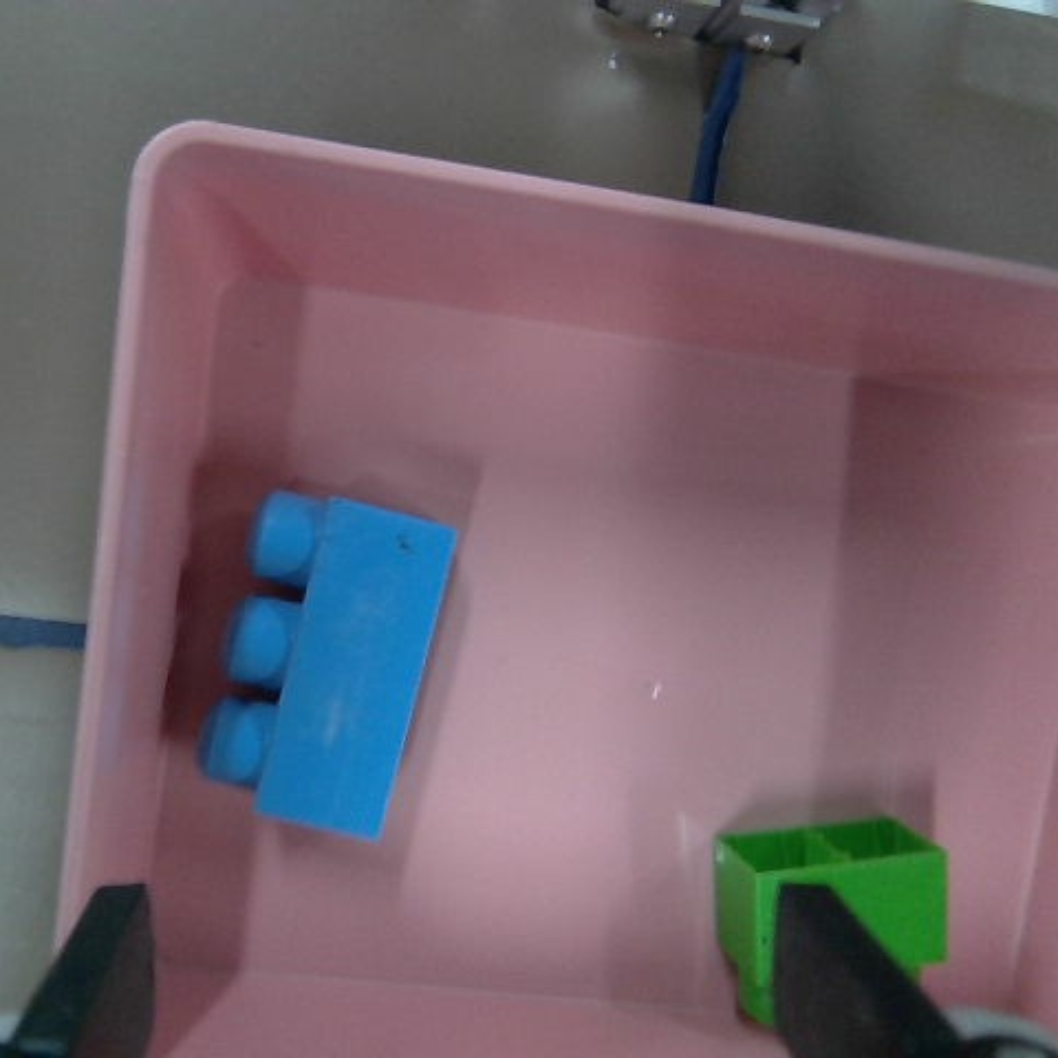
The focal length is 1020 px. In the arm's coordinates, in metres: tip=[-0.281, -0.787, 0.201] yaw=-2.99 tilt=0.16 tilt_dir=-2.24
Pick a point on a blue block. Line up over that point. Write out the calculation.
Blue block: at (344, 651)
Going straight down, the gripper lands at: (382, 727)
Error right in the picture ≈ -0.011 m
Error up in the picture ≈ 0.023 m
Picture right, in the arm's axes = (cos(yaw), sin(yaw)) = (cos(-2.99), sin(-2.99)) = (-0.989, -0.151)
Picture up, in the arm's axes = (-sin(yaw), cos(yaw)) = (0.151, -0.989)
Move = error right × picture right + error up × picture up = -0.011 × (-0.989, -0.151) + 0.023 × (0.151, -0.989) = (0.014, -0.021) m
Goal = tip + move = (-0.281, -0.787) + (0.014, -0.021) = (-0.267, -0.808) m
Length of the move = √(0.014² + (-0.021)²) = 0.025 m
Already lined up (within 0.02 m)? 0.025 ≥ 0.02, so no
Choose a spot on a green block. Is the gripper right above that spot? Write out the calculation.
Green block: at (882, 869)
Going straight down, the gripper lands at: (382, 727)
Error right in the picture ≈ 0.156 m
Error up in the picture ≈ -0.052 m
Picture right, in the arm's axes = (cos(yaw), sin(yaw)) = (cos(-2.99), sin(-2.99)) = (-0.989, -0.151)
Picture up, in the arm's axes = (-sin(yaw), cos(yaw)) = (0.151, -0.989)
Move = error right × picture right + error up × picture up = 0.156 × (-0.989, -0.151) + (-0.052) × (0.151, -0.989) = (-0.162, 0.028) m
Goal = tip + move = (-0.281, -0.787) + (-0.162, 0.028) = (-0.443, -0.759) m
Length of the move = √((-0.162)² + 0.028²) = 0.164 m
Lined up (within 0.02 m)? 0.164 ≥ 0.02, so no
